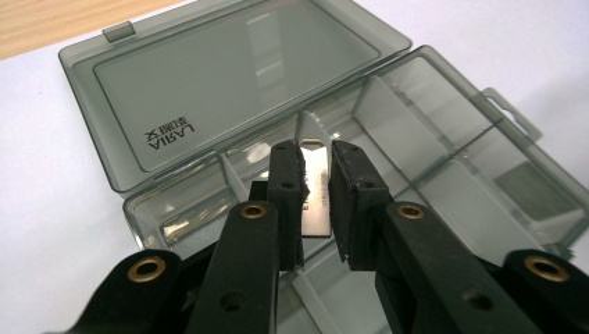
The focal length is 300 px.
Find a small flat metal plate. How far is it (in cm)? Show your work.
Pixel: (316, 189)
Opposite edges: (313, 151), (316, 236)
Apparent span = √((316 - 313)² + (236 - 151)²) = 85 px
Real span ≈ 2.8 cm
Distance = focal length · real span / apparent span = 300 · 2.8 / 85 = 9.9 cm
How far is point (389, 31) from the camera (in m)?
0.25
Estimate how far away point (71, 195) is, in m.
0.17
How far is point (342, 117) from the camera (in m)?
0.21
